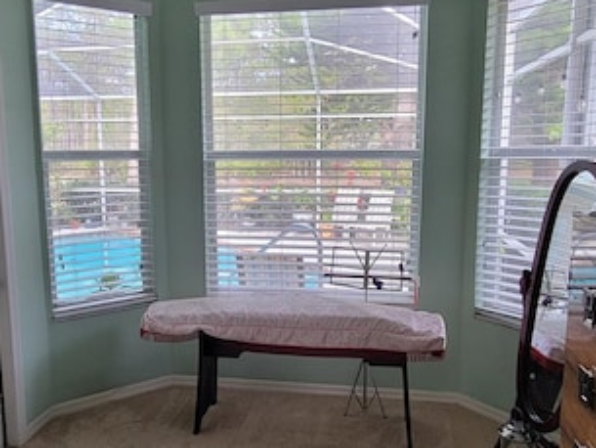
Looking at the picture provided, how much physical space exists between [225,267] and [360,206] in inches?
36.4

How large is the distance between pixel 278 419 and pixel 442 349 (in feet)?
3.47

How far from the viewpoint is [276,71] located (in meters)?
3.27

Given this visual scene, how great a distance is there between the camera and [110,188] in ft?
10.6

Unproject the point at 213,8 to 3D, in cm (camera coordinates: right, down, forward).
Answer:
(-49, -126, 321)

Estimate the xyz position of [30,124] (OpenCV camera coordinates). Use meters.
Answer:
(-1.40, -0.52, 2.85)

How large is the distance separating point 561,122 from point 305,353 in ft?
5.60

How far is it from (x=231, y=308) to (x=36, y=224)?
3.76ft

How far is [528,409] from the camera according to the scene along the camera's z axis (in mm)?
2459

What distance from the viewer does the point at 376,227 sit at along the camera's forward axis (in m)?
3.31

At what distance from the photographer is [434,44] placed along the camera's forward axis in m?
3.09

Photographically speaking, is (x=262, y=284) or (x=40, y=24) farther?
(x=262, y=284)

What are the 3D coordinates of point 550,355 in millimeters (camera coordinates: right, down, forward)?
(1078, 561, 2387)

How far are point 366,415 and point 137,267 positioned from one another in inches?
64.1

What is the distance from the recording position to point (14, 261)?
2.74 meters

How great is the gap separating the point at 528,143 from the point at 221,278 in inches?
76.2

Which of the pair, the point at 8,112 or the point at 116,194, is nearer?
the point at 8,112

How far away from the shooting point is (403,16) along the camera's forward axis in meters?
3.13

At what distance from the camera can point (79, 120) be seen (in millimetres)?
3082

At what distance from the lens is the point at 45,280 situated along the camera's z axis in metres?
3.00
